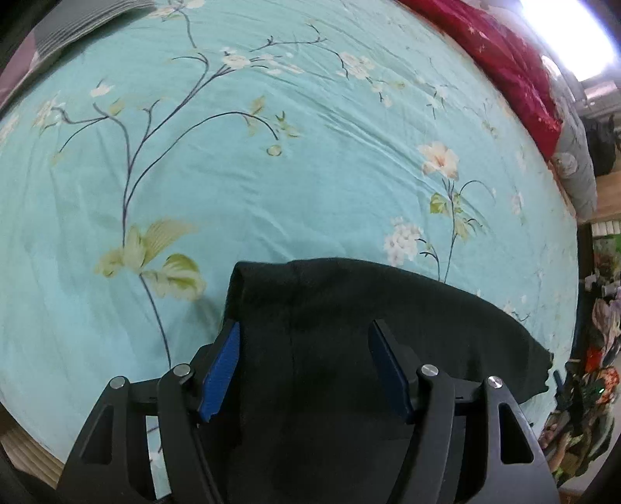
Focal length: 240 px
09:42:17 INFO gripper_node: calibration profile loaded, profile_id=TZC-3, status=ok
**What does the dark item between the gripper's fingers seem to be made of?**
It seems to be made of soft, dark fabric.

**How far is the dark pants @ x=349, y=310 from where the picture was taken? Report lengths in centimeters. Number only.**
14.9

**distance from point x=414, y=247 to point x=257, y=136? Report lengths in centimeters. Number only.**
14.8

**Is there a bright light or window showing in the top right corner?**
Yes, there is.

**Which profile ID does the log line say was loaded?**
TZC-3

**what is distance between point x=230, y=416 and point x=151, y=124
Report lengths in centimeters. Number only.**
19.7

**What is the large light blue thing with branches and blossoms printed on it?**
It is a floral bedsheet or bed cover.

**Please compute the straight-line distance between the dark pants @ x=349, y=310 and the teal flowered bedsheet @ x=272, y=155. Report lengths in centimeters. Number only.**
11.4

